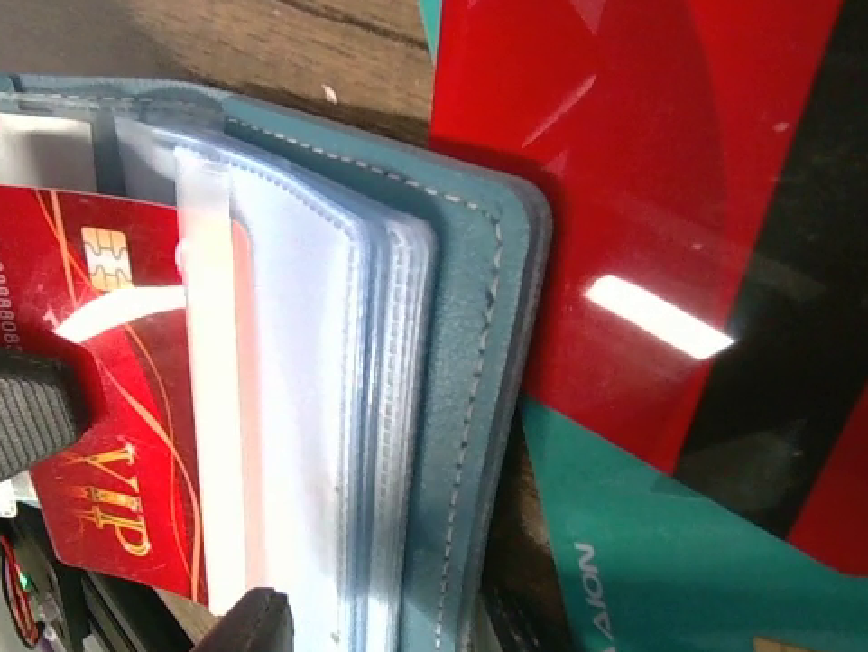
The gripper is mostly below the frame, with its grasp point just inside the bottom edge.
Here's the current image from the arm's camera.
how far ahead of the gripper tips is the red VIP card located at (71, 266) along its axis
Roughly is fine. Approx. 39 millimeters.
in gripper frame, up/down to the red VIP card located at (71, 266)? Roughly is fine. Nudge it 39 millimeters up.
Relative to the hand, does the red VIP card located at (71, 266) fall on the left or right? I'm going with left.
